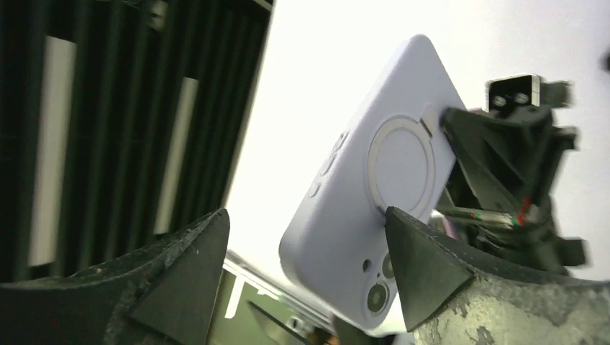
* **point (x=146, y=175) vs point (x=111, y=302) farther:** Point (x=146, y=175).
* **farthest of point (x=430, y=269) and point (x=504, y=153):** Point (x=504, y=153).
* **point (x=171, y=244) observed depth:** 0.098 meters.
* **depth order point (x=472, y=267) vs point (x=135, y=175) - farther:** Point (x=135, y=175).
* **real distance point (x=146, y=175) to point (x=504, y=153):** 2.181 meters.
